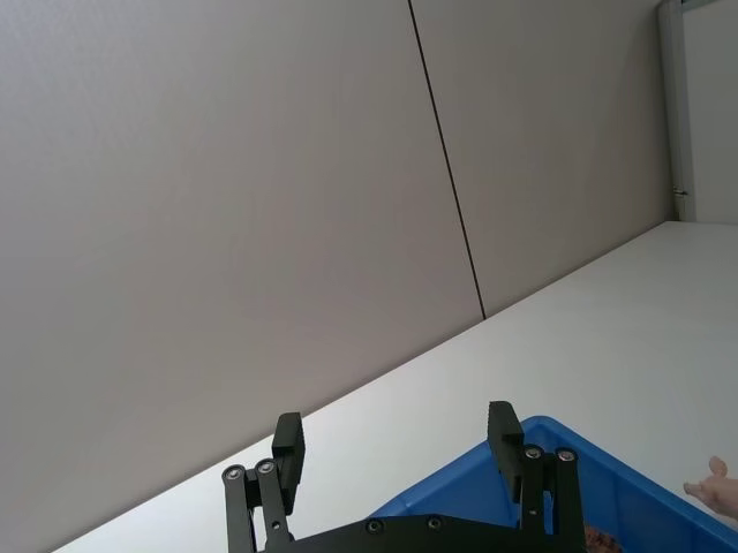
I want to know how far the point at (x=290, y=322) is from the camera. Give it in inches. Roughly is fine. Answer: ~21 inches.
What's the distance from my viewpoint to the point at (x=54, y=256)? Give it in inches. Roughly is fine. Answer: ~16 inches.
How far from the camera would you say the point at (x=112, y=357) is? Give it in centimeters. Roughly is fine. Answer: ~45 centimeters.
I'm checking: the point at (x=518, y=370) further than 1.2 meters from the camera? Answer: No.
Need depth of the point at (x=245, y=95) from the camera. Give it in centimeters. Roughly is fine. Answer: ~47 centimeters.
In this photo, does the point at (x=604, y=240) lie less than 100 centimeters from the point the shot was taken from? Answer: Yes.
